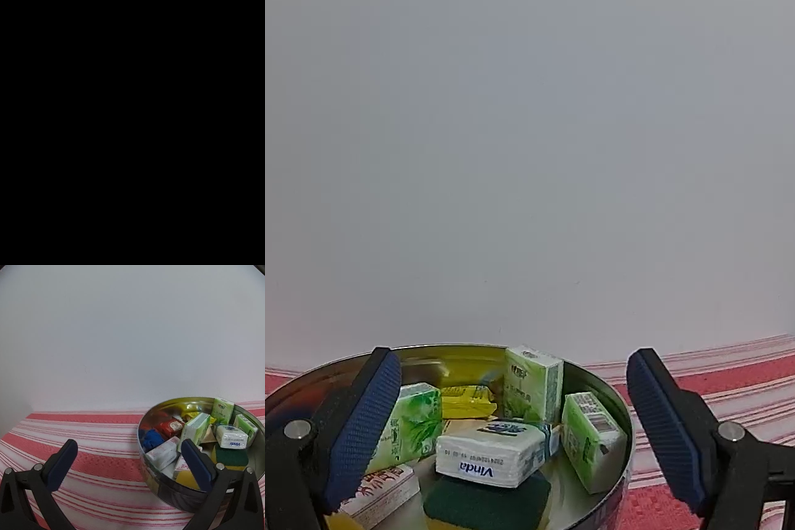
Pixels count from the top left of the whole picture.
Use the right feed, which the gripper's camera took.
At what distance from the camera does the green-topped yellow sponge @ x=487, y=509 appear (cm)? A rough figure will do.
~20 cm.
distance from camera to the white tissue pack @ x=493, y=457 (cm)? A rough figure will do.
~21 cm.
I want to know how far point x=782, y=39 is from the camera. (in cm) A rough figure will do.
~42 cm.
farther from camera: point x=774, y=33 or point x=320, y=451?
Point x=774, y=33.
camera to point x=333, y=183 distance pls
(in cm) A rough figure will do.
~43 cm.
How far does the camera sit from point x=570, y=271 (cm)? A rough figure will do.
~48 cm.
